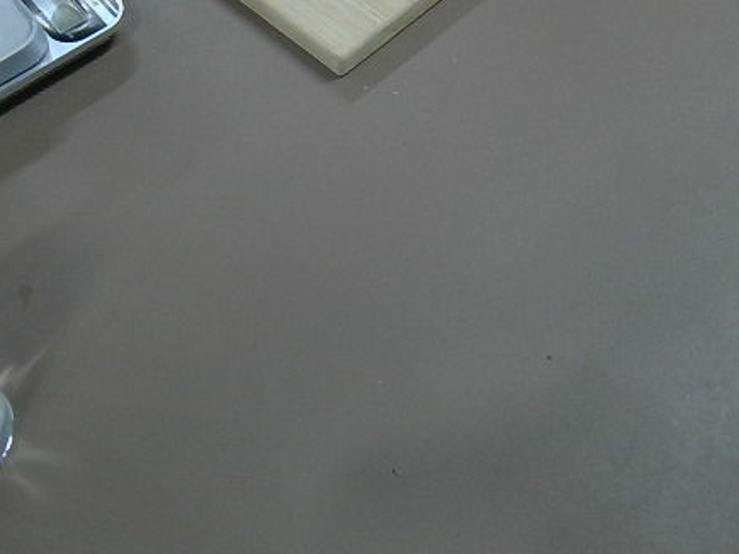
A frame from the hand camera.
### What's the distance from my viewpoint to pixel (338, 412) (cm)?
38.4 cm

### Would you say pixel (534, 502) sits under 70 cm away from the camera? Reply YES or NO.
YES

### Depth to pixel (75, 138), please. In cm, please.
46.5 cm

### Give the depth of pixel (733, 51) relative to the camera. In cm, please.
48.0 cm

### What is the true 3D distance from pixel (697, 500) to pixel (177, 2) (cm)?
42.2 cm

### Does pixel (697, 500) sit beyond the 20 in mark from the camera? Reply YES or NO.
NO

